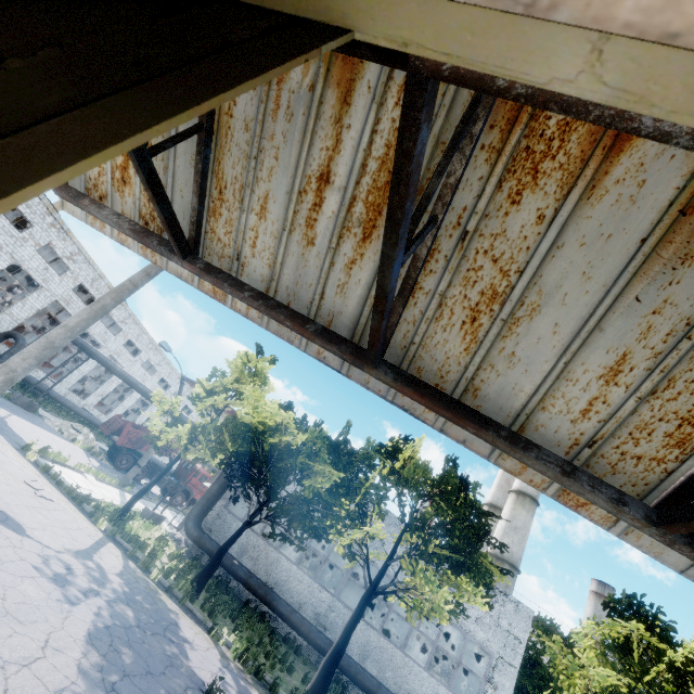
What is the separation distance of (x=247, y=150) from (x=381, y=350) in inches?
53.9

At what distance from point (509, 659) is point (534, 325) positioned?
23310mm

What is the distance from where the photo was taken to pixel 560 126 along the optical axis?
133cm

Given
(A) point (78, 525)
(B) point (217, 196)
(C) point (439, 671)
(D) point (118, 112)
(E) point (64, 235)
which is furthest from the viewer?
(E) point (64, 235)

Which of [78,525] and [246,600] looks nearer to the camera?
[78,525]

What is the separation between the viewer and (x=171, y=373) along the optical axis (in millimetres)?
48094

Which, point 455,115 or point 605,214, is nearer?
point 605,214

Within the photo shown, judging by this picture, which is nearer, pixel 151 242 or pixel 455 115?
pixel 455 115

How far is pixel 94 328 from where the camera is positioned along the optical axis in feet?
115

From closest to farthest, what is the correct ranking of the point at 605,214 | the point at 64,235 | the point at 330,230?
the point at 605,214 → the point at 330,230 → the point at 64,235

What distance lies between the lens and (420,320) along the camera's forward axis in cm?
182

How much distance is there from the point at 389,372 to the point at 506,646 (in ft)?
75.7

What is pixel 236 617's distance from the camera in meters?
13.8

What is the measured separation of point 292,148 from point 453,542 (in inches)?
627

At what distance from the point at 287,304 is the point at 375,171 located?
35.9 inches

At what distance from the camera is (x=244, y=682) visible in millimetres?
9891

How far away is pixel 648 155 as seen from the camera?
1246mm

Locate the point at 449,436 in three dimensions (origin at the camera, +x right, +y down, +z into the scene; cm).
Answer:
(57, 50, 194)

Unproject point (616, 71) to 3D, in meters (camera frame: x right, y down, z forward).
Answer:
(0.43, -0.44, 0.55)

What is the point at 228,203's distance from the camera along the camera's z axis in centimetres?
215

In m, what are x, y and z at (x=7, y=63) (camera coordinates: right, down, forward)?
(-0.56, -0.47, 0.57)

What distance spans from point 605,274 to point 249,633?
16710 mm

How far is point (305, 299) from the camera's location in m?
2.10
